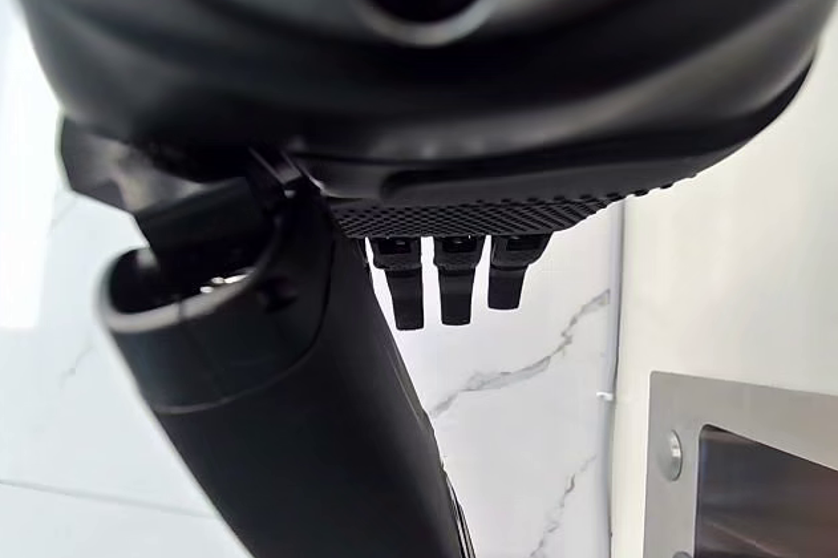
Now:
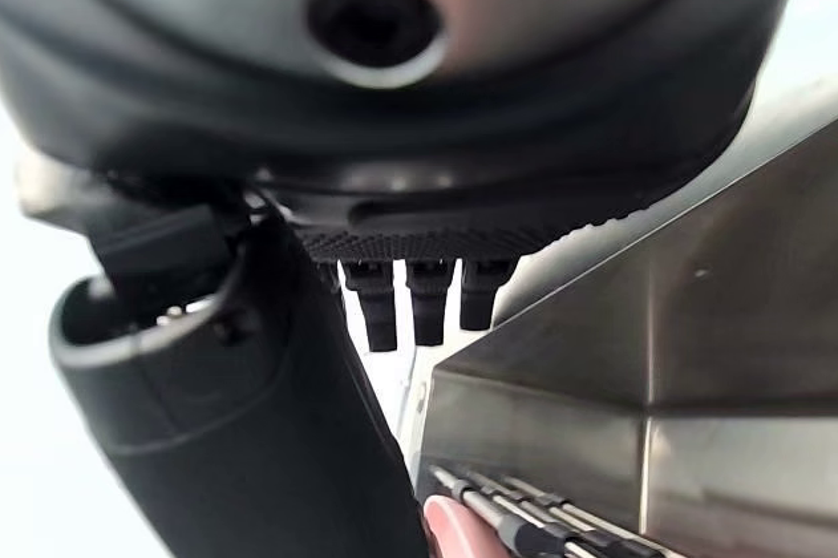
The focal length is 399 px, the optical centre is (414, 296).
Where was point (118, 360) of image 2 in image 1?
moved
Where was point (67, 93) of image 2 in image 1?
moved
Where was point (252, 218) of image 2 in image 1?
moved
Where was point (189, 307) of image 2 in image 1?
moved
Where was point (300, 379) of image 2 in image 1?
on the gripper
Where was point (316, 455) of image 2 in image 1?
on the gripper
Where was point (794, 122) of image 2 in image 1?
out of view
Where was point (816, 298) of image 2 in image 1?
out of view
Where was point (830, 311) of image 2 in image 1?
out of view
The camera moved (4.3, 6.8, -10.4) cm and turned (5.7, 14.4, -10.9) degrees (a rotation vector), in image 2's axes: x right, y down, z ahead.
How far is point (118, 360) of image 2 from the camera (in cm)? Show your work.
In image 1: it moved, so can't triangulate
Depth ~ 5.4 cm
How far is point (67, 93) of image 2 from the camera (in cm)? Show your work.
In image 1: it moved, so can't triangulate
Depth ~ 4.6 cm
